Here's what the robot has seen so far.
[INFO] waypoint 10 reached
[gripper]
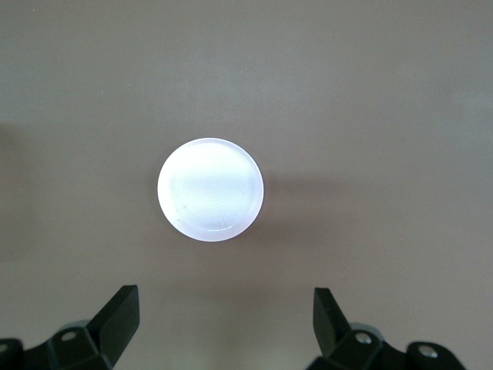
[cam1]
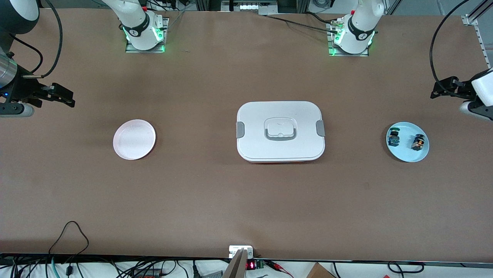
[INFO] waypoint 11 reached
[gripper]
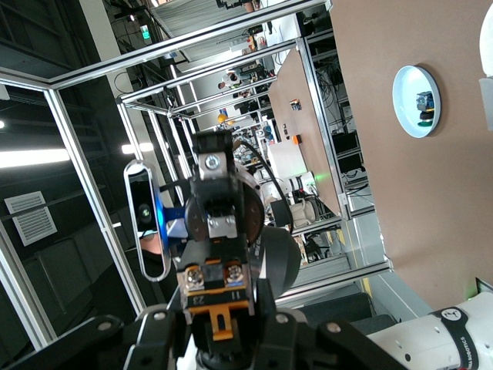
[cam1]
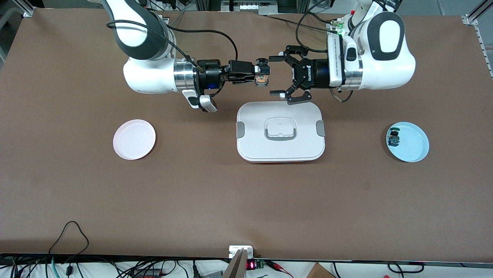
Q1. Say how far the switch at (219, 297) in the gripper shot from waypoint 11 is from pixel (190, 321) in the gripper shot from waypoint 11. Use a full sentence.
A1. distance from the switch at (219, 297) in the gripper shot from waypoint 11 to pixel (190, 321) in the gripper shot from waypoint 11 is roughly 17 mm

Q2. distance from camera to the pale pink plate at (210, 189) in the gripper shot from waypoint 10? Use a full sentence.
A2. The z-distance from the camera to the pale pink plate at (210, 189) in the gripper shot from waypoint 10 is 535 mm.

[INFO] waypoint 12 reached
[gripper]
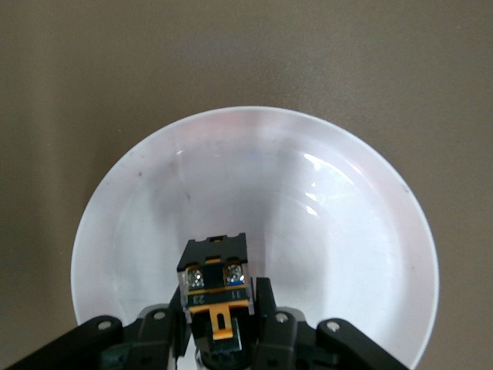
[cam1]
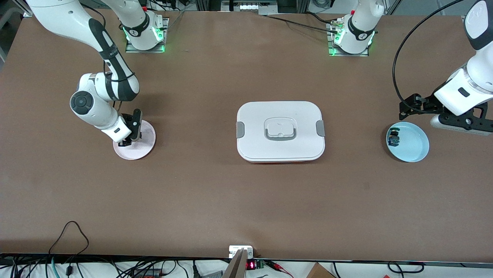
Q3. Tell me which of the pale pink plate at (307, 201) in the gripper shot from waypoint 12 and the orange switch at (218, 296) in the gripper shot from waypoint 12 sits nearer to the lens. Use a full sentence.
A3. Between the pale pink plate at (307, 201) in the gripper shot from waypoint 12 and the orange switch at (218, 296) in the gripper shot from waypoint 12, the one that comes first in depth is the orange switch.

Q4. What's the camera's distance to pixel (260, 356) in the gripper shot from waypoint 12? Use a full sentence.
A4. Pixel (260, 356) in the gripper shot from waypoint 12 sits 89 mm from the camera.

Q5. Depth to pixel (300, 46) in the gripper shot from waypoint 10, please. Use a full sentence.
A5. The depth of pixel (300, 46) in the gripper shot from waypoint 10 is 495 mm.

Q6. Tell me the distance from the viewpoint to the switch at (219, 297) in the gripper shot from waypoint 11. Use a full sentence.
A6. The camera is separated from the switch at (219, 297) in the gripper shot from waypoint 11 by 116 mm.

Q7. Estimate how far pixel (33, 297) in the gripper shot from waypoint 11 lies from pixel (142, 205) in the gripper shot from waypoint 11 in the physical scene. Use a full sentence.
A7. Measured point to point, pixel (142, 205) in the gripper shot from waypoint 11 and pixel (33, 297) in the gripper shot from waypoint 11 are 795 mm apart.

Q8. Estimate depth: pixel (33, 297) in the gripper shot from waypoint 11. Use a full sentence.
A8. Pixel (33, 297) in the gripper shot from waypoint 11 is at a depth of 824 mm.

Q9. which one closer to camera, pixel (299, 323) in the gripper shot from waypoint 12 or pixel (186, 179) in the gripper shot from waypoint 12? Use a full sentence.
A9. Looking at pixel (299, 323) in the gripper shot from waypoint 12 and pixel (186, 179) in the gripper shot from waypoint 12, the camera sits closer to pixel (299, 323) in the gripper shot from waypoint 12.

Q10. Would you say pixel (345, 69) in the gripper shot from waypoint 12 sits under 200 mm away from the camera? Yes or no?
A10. yes

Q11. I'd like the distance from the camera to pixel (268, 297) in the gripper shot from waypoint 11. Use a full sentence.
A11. Pixel (268, 297) in the gripper shot from waypoint 11 appears at a camera distance of 135 mm.

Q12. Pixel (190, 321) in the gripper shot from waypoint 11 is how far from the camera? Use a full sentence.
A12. Measured from the camera, pixel (190, 321) in the gripper shot from waypoint 11 is 119 mm away.

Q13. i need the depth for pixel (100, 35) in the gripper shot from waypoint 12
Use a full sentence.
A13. Looking through the camera, pixel (100, 35) in the gripper shot from waypoint 12 is about 153 mm away.

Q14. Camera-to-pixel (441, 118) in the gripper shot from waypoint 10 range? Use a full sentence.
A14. Pixel (441, 118) in the gripper shot from waypoint 10 has a depth from the camera of 518 mm.

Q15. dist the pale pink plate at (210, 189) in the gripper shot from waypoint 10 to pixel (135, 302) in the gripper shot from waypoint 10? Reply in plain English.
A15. Straight-line distance, the pale pink plate at (210, 189) in the gripper shot from waypoint 10 to pixel (135, 302) in the gripper shot from waypoint 10: 395 mm.

